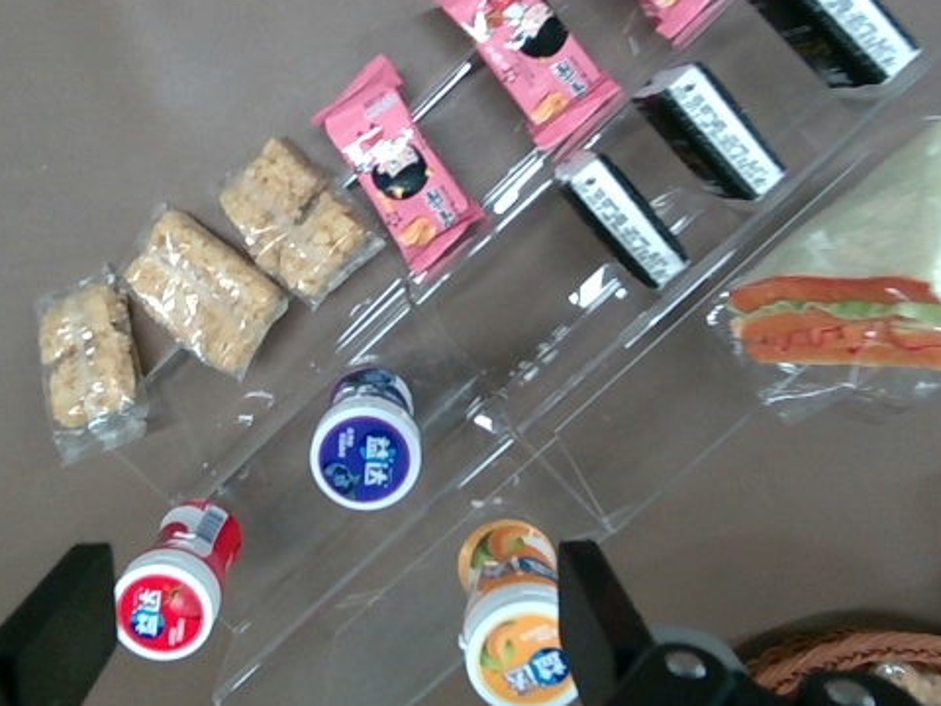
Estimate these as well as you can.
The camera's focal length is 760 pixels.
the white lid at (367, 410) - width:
0.054 m
